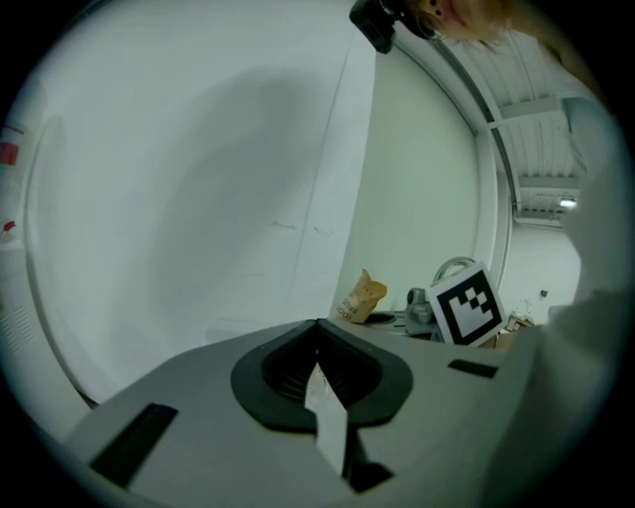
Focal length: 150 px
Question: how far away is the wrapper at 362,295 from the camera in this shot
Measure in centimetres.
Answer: approximately 15.1 centimetres

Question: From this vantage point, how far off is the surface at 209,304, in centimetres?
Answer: approximately 22.4 centimetres

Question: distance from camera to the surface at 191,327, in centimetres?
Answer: approximately 21.4 centimetres

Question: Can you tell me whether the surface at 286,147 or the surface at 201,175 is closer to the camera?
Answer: the surface at 201,175

